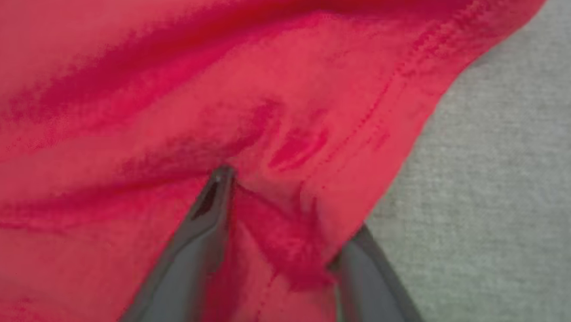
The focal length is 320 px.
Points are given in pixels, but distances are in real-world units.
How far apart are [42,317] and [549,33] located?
197mm

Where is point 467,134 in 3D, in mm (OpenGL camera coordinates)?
(59, 9, -105)

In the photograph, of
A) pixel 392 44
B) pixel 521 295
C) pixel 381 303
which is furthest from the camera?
pixel 392 44

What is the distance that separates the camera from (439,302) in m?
0.089

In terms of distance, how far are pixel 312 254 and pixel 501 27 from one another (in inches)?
3.86

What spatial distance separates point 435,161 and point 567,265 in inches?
1.81

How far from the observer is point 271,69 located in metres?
0.103

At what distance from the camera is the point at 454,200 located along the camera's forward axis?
0.098 metres

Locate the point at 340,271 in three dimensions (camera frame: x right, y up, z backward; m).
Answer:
(0.013, -0.027, -0.080)

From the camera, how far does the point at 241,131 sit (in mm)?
100

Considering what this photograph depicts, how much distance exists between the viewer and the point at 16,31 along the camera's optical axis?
0.358ft

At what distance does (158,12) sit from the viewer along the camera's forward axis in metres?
0.102

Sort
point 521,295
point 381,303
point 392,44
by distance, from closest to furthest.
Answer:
point 381,303, point 521,295, point 392,44

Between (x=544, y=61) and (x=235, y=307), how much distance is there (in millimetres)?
133

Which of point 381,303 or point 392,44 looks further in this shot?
point 392,44

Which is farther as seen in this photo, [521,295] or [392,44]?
[392,44]

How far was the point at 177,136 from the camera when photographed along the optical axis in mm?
99

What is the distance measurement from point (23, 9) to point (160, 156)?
8.1 centimetres

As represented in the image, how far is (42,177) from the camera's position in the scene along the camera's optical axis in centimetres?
10.0

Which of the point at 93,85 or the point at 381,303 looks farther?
the point at 93,85

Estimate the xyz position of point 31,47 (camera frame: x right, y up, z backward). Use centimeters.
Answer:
(-8.8, 3.9, -10.6)

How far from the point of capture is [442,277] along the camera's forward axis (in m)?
0.091
